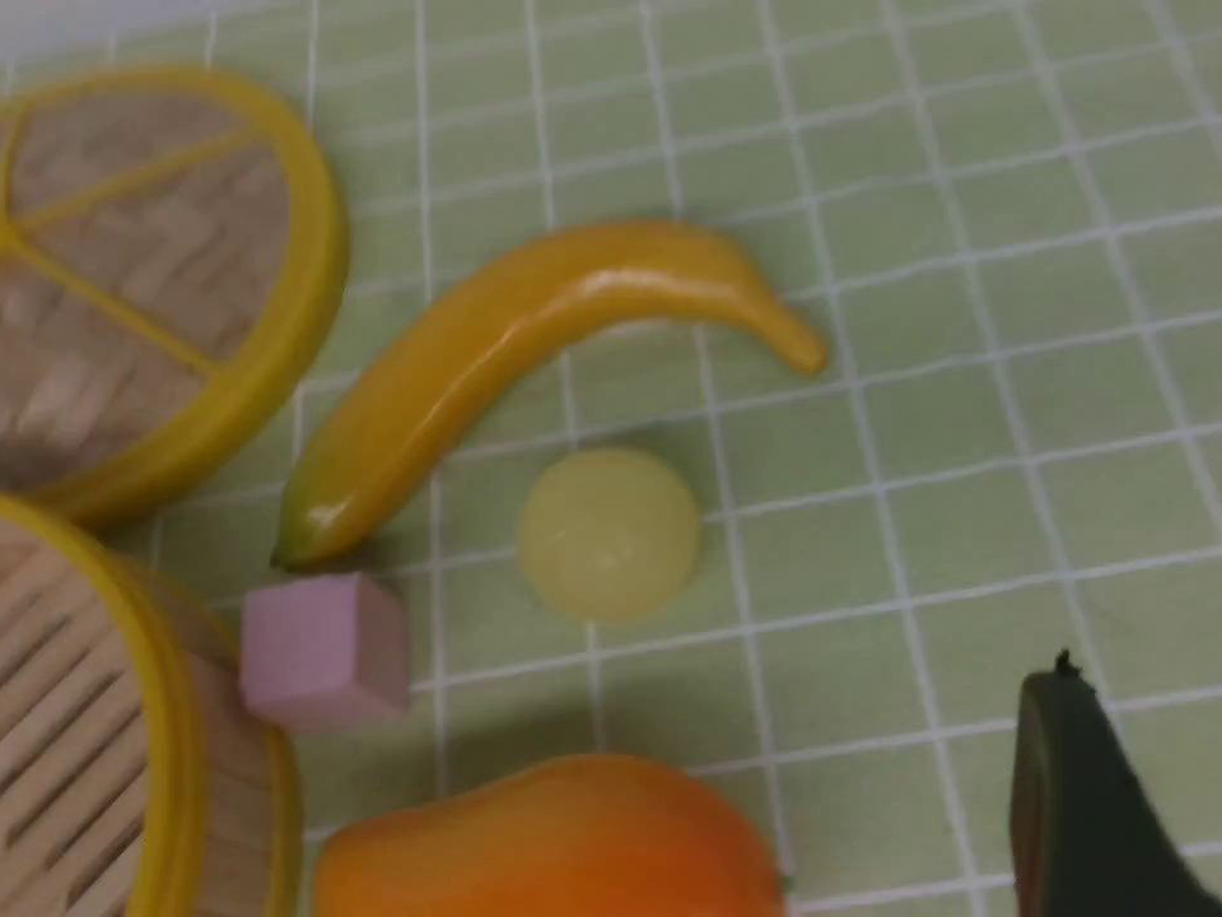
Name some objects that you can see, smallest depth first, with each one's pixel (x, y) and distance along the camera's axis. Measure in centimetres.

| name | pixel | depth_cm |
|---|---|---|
| pink cube | [318, 653] | 32.2 |
| yellow banana | [381, 442] | 36.1 |

